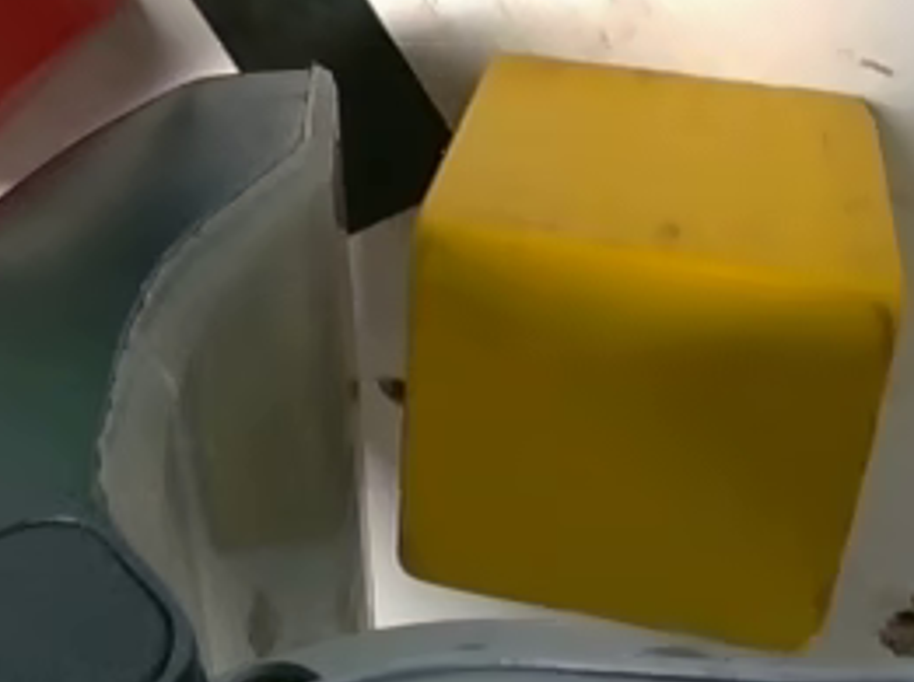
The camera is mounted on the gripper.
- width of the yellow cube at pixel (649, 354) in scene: 4 cm
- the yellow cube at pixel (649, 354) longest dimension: 5 cm
